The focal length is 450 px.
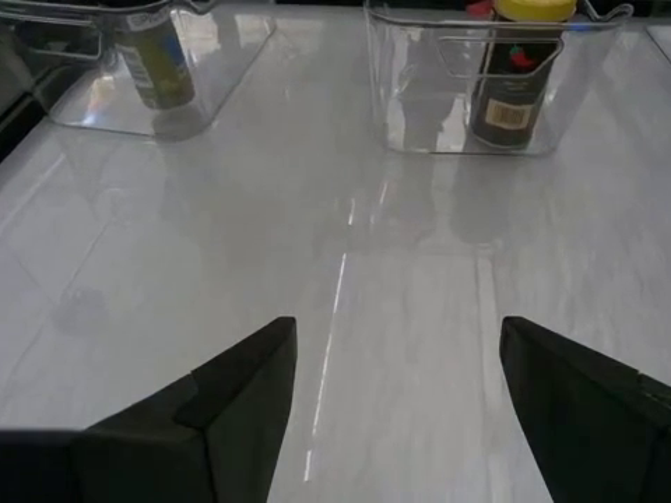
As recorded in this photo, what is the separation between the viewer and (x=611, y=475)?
0.065 meters

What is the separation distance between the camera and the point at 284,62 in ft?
1.496

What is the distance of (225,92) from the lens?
41.9cm

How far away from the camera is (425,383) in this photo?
9.09 inches

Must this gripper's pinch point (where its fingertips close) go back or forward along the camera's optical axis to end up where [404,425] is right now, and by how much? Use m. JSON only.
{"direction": "forward", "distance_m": 0.108}

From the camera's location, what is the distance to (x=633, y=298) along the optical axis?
0.259 metres

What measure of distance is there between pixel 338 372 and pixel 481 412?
75 millimetres

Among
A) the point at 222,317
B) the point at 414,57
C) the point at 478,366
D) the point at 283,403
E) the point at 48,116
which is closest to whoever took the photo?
the point at 283,403

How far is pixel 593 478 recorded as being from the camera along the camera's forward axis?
0.227 ft

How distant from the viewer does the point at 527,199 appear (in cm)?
32.1

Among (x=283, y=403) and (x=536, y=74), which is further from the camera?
(x=536, y=74)

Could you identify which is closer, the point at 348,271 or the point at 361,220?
the point at 348,271

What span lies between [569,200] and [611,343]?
0.388ft

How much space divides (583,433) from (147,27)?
35.6cm

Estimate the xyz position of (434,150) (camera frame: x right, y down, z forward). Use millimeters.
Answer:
(79, -81, 359)

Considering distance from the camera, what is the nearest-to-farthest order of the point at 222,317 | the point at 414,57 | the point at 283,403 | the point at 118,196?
the point at 283,403
the point at 222,317
the point at 414,57
the point at 118,196

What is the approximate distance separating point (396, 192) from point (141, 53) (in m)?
0.210

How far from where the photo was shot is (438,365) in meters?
0.237

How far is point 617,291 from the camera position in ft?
0.866

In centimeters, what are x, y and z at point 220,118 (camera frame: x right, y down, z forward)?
(-9.9, -11.6, 39.9)

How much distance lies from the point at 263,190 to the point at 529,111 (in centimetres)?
20.4

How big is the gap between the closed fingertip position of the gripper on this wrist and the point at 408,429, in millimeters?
127

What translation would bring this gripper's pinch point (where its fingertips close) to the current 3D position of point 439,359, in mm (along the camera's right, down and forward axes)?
(40, 38, 131)

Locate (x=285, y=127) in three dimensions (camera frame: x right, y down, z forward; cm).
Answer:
(-4.1, -10.4, 38.5)

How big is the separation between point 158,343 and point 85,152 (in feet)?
0.666

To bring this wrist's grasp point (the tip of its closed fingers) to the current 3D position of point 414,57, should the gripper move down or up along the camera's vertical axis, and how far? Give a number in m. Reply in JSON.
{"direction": "up", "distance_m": 0.147}

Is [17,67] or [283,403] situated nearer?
[283,403]
